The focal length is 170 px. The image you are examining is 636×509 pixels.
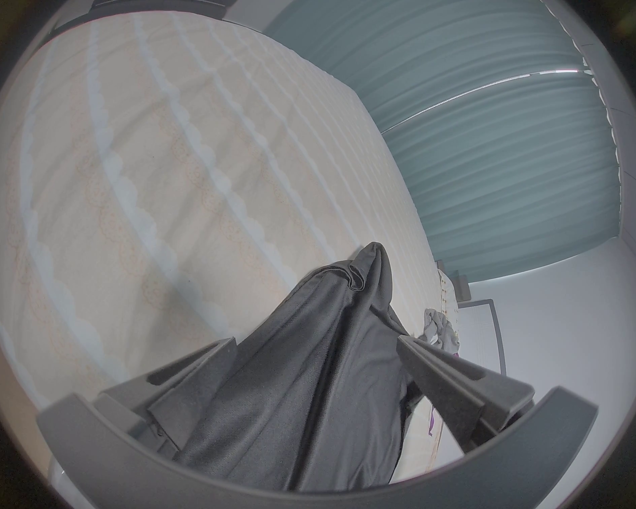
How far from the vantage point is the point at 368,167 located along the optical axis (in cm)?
47.7

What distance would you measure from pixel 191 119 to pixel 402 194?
0.906 meters

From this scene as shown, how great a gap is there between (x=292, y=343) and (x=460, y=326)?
1.720m

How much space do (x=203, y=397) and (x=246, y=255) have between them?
0.111 metres

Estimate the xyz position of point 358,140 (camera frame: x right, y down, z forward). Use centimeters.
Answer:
(13.2, -36.6, 49.4)

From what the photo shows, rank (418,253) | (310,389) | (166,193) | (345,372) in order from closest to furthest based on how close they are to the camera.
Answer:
(166,193) < (310,389) < (345,372) < (418,253)

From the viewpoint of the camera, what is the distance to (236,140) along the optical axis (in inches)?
6.21

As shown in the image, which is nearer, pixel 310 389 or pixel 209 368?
pixel 209 368

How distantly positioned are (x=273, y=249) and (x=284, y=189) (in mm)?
77

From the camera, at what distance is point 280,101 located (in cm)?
23.6

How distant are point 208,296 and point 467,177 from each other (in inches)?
66.85

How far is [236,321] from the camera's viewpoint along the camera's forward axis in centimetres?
12.5

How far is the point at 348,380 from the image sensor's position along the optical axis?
0.657 ft

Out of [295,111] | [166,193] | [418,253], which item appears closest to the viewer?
[166,193]

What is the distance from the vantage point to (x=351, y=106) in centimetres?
62.7

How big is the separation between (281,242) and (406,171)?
1.499 metres

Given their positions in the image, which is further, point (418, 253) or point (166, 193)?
point (418, 253)

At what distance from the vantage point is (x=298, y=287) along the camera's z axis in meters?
0.179

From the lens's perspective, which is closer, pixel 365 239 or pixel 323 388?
pixel 323 388

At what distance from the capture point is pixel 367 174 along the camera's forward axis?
444 mm

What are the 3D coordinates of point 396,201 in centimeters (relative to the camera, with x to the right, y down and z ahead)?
(30.8, -21.0, 63.7)

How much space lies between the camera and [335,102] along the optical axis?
1.510 ft

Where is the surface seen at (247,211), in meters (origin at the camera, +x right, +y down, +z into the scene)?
(-0.066, -0.041, 0.155)
